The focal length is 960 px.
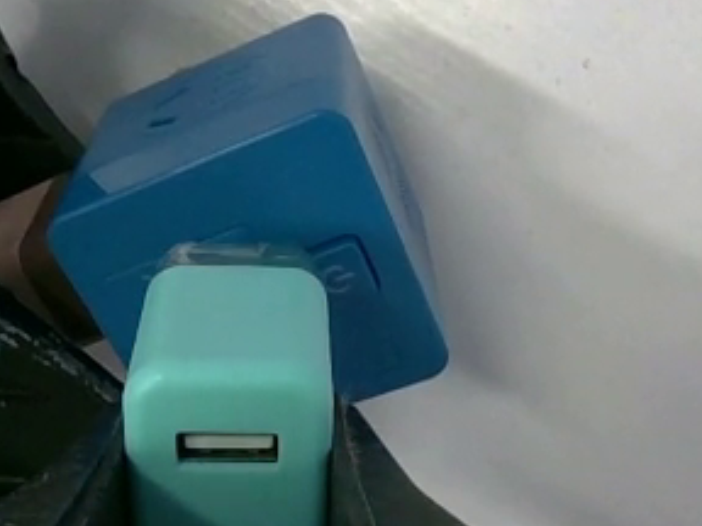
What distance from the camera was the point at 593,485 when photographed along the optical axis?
23.7cm

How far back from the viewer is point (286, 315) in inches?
5.11

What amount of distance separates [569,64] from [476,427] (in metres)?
0.090

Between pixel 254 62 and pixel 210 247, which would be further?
pixel 254 62

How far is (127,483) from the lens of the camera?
0.119 m

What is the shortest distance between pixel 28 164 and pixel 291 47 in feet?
0.235

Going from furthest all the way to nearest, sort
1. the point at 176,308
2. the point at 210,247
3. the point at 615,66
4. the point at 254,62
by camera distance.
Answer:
the point at 615,66 → the point at 254,62 → the point at 210,247 → the point at 176,308

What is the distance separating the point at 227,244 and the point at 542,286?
0.100 metres

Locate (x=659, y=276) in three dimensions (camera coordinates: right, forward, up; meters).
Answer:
(0.071, 0.229, -0.003)

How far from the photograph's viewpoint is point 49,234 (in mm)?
167

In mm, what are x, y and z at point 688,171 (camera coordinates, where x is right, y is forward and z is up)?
(76, 226, 21)

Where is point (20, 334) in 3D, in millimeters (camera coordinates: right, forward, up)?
(-59, 166, -13)

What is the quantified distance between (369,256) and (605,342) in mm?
88

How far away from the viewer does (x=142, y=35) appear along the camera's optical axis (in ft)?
0.814

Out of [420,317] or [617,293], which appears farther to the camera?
[617,293]

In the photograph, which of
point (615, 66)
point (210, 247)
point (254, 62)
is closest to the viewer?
point (210, 247)

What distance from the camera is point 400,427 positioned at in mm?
245

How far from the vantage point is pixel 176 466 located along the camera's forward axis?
118 mm

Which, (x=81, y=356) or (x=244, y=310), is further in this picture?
(x=81, y=356)

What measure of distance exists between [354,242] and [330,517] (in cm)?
5.6

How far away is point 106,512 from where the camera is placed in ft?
0.354

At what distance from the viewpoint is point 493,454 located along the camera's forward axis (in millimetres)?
241
